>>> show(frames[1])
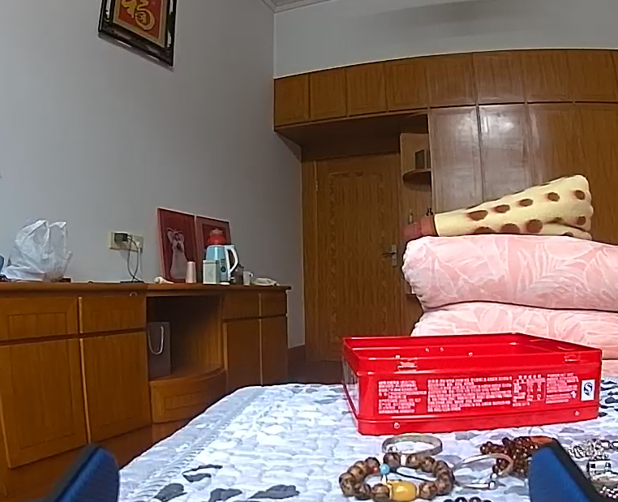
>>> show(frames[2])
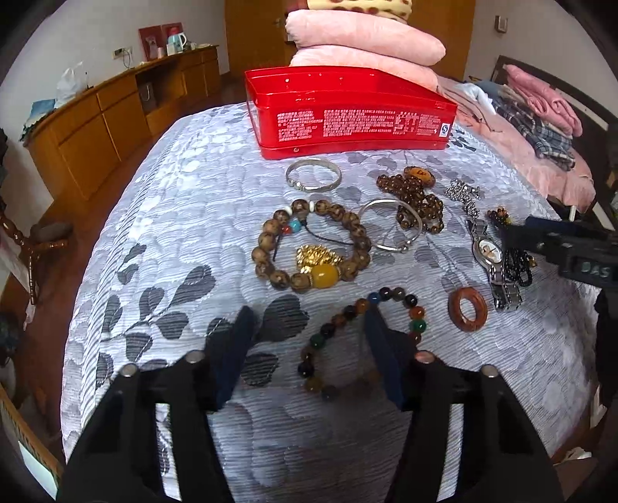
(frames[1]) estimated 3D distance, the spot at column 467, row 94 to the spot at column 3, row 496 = 389 cm.
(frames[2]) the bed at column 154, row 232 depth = 16 cm.
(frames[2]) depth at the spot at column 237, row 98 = 199 cm.
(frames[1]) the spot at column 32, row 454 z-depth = 139 cm.
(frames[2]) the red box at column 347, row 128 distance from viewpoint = 21 cm.
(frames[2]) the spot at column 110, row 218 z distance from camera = 17 cm.
